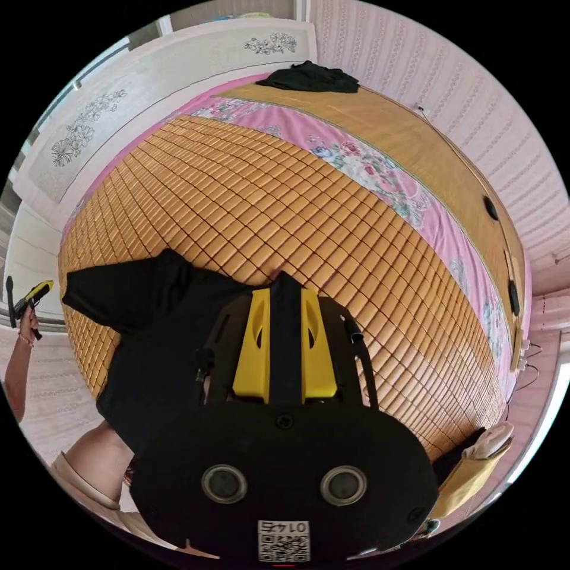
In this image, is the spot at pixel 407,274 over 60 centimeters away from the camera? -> No.
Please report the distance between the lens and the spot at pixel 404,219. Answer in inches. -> Close to 11.3 inches.
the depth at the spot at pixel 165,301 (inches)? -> It's 9.3 inches away.
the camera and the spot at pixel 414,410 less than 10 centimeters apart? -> No.
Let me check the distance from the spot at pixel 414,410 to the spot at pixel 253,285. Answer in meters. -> It comes to 0.399 meters.
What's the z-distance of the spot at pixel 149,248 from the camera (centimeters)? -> The camera is 26.1 centimeters from the spot at pixel 149,248.
